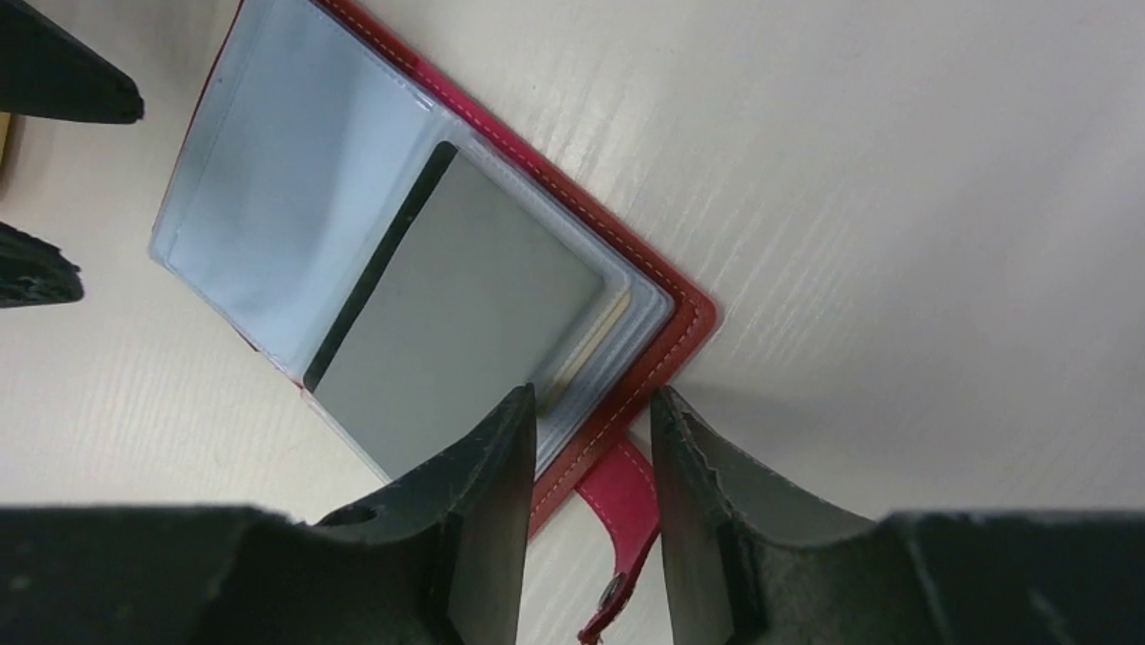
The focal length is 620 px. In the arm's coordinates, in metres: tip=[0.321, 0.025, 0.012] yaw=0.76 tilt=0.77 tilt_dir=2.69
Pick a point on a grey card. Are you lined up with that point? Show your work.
Grey card: pixel (454, 312)
Going straight down, the gripper lands at: (593, 397)
Gap right in the picture ≈ -0.037 m
Gap up in the picture ≈ 0.020 m
Picture right, in the arm's axes = (cos(yaw), sin(yaw)) = (cos(0.76), sin(0.76)) = (0.725, 0.689)
Picture up, in the arm's axes = (-sin(yaw), cos(yaw)) = (-0.689, 0.725)
Move = gap right × picture right + gap up × picture up = -0.037 × (0.725, 0.689) + 0.020 × (-0.689, 0.725) = (-0.041, -0.011) m
Goal = tip + move = (0.321, 0.025) + (-0.041, -0.011) = (0.280, 0.014) m
Distance to move = √((-0.041)² + (-0.011)²) = 0.042 m
Lined up (within 0.02 m)? 0.042 ≥ 0.02, so no
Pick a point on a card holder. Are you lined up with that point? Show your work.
Card holder: pixel (667, 303)
Going straight down, the gripper lands at: (593, 397)
Gap right in the picture ≈ 0.017 m
Gap up in the picture ≈ 0.024 m
Picture right, in the arm's axes = (cos(yaw), sin(yaw)) = (cos(0.76), sin(0.76)) = (0.725, 0.689)
Picture up, in the arm's axes = (-sin(yaw), cos(yaw)) = (-0.689, 0.725)
Move = gap right × picture right + gap up × picture up = 0.017 × (0.725, 0.689) + 0.024 × (-0.689, 0.725) = (-0.004, 0.029) m
Goal = tip + move = (0.321, 0.025) + (-0.004, 0.029) = (0.317, 0.054) m
Distance to move = √((-0.004)² + 0.029²) = 0.029 m
Lined up (within 0.02 m)? 0.029 ≥ 0.02, so no
